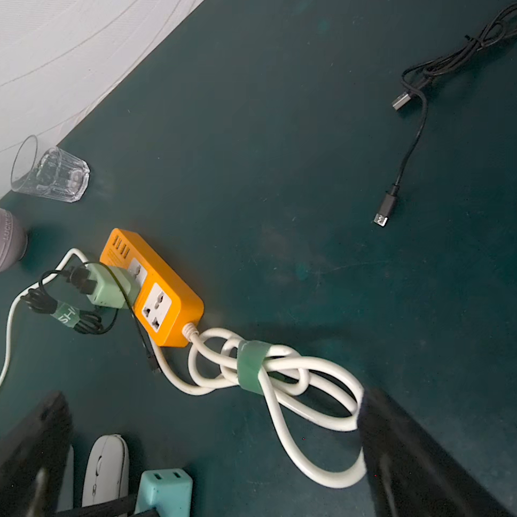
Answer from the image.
- Before approaching the white wireless mouse near x=107, y=476, how far must I move horizontally and vertically to be lined up? Tell me briefly.
- 4.0 inches left and 11.5 inches down.
- Tell me how much farther the gripper must advance to line up with the white wireless mouse near x=107, y=476. Tell me briefly.
- The white wireless mouse near x=107, y=476: 5.6 inches.
